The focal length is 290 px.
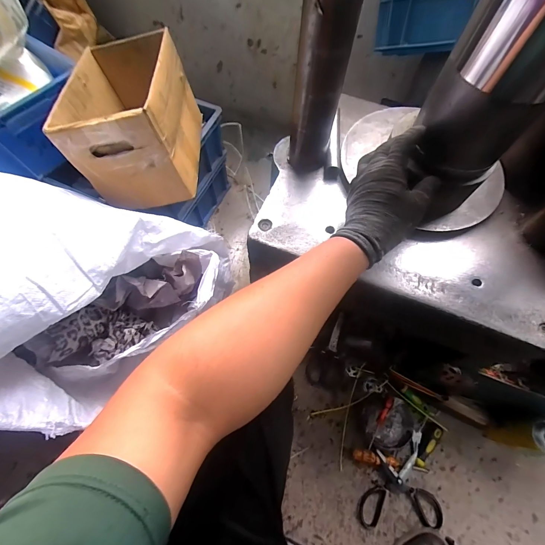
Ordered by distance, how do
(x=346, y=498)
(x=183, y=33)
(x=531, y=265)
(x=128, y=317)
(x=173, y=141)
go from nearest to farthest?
1. (x=531, y=265)
2. (x=173, y=141)
3. (x=128, y=317)
4. (x=346, y=498)
5. (x=183, y=33)

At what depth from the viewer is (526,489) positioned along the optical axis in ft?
2.289

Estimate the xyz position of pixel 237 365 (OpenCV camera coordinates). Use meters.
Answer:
(-0.029, 0.078, 0.245)

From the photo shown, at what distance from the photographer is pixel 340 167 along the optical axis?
482mm

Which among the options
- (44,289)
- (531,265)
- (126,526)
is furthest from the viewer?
(531,265)

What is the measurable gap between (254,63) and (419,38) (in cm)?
66.6

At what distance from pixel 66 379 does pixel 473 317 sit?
638mm

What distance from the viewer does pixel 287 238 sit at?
0.449 m

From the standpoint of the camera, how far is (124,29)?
1.066 meters

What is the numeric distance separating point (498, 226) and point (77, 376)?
726 mm

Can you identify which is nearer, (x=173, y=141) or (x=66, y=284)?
(x=66, y=284)

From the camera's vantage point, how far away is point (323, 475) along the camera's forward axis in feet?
2.278

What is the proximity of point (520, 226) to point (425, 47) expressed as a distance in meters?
0.368

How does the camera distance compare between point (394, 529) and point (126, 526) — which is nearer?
point (126, 526)

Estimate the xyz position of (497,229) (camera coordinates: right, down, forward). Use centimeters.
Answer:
(35.9, -6.9, 46.4)

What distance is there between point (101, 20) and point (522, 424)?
5.793 ft

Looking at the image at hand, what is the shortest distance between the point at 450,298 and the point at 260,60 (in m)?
1.002

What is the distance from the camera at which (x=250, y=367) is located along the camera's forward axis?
0.824 ft

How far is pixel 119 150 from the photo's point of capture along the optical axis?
542 millimetres

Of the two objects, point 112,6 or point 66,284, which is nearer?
point 66,284

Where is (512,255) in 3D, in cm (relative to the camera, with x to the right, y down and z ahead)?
(37.1, -2.7, 45.0)

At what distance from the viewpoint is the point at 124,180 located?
0.575m

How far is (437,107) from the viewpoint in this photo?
35.4cm
